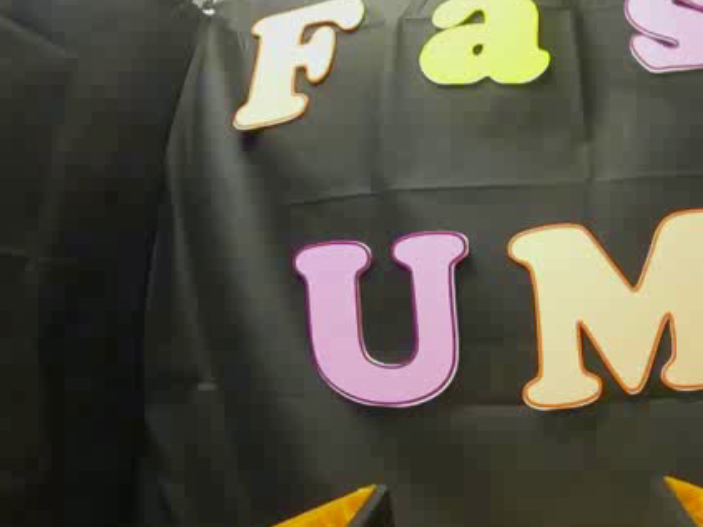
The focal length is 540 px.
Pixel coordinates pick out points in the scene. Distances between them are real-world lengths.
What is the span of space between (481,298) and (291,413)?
16.20 inches

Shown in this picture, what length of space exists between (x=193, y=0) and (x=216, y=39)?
0.15 m

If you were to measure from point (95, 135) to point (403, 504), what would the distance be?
0.94 meters

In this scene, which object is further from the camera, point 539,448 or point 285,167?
point 285,167

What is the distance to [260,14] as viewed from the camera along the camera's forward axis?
118.5 centimetres

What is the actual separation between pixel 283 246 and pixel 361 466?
1.500ft

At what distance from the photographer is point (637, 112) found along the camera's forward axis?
73.4 centimetres

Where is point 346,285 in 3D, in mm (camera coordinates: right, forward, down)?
(-10, 892, 41)

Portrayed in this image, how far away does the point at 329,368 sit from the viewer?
0.88 metres

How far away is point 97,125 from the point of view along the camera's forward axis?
94.0 centimetres

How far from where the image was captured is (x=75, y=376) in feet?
2.87

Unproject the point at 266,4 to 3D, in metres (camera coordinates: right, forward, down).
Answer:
(-0.264, 1.190, -0.727)

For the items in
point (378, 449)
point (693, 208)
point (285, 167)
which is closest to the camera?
point (693, 208)

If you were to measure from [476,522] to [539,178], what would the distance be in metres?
0.64

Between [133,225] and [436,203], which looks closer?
[436,203]

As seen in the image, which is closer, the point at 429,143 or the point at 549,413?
the point at 549,413

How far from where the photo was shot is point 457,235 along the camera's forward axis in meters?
0.82

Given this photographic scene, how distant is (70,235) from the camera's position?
88.9 cm

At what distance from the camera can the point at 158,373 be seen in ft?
3.48

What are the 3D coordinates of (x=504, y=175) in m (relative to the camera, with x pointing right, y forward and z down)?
(0.243, 0.812, -0.163)

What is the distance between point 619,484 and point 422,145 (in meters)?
0.71

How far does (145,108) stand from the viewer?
42.29 inches

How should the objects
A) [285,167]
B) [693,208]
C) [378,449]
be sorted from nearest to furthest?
[693,208]
[378,449]
[285,167]
